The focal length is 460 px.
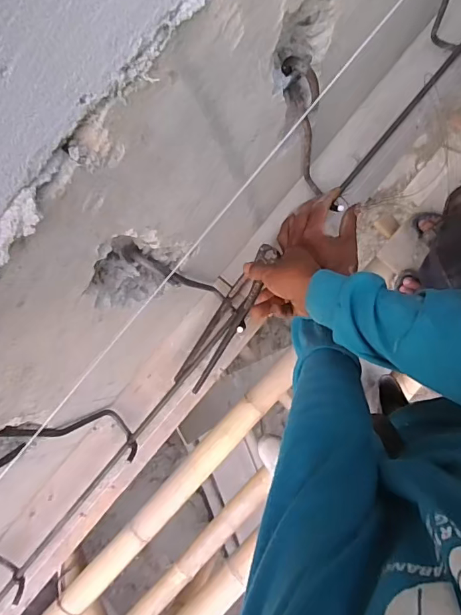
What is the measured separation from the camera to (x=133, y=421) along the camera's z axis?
2.115 ft

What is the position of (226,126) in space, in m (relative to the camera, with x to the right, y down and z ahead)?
(-0.003, -0.143, 0.358)

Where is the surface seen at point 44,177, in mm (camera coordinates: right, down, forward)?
(-99, -70, 245)

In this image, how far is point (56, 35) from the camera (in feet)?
0.63

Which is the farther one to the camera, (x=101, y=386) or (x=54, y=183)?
(x=101, y=386)

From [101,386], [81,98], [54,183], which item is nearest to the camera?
[81,98]

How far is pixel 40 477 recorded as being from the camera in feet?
1.97

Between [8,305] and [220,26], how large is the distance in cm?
21.7

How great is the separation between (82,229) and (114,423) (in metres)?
0.41

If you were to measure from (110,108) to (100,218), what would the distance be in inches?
3.18

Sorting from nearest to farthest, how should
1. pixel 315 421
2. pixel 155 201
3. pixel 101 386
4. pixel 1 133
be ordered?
1. pixel 1 133
2. pixel 155 201
3. pixel 315 421
4. pixel 101 386

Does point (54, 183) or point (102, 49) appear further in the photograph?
point (54, 183)

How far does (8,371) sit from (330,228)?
1.463 feet

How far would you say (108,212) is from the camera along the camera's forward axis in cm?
31.1

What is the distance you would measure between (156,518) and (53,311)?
3.510 ft

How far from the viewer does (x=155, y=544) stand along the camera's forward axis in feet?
8.68

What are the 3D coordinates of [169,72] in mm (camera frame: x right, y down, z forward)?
(-36, -137, 263)

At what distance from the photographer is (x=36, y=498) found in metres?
0.63

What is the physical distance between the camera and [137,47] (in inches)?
9.13

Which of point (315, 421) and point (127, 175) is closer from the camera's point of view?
point (127, 175)

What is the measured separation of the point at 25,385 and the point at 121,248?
14.3 centimetres

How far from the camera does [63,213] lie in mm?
274

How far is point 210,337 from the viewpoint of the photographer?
2.048 feet
